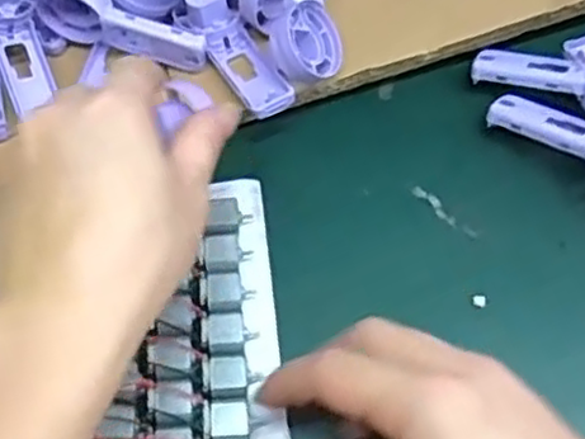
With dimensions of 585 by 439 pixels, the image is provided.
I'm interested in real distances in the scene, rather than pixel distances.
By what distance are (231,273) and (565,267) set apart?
160 millimetres

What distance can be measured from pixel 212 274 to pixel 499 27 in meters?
0.201

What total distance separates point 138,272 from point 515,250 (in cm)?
20.7

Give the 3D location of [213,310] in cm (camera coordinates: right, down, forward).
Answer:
(-3.6, 4.2, 38.0)

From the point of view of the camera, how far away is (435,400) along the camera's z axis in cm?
28.8

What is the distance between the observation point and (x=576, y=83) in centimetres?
41.6

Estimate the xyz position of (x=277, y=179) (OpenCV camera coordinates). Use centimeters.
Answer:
(-0.8, -2.1, 42.4)

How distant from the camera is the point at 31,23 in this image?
0.432m

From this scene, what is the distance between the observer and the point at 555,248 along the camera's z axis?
40.5cm

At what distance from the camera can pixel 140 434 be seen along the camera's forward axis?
353 millimetres

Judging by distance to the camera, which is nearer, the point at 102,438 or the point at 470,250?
the point at 102,438

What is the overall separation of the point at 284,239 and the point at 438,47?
0.438 feet

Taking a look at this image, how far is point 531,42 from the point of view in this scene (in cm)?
44.8

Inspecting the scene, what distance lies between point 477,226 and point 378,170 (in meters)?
0.057

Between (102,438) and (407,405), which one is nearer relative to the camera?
(407,405)

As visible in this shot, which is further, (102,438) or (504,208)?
(504,208)

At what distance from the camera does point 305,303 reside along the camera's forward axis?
0.397 metres

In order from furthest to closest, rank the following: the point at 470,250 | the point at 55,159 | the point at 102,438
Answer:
the point at 470,250 → the point at 102,438 → the point at 55,159

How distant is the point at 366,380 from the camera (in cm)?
30.0

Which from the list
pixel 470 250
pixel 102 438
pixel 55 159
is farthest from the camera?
pixel 470 250

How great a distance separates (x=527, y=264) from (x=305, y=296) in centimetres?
10.8

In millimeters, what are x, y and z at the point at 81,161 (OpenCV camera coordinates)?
(-73, -20, 280)

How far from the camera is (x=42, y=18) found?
433 millimetres
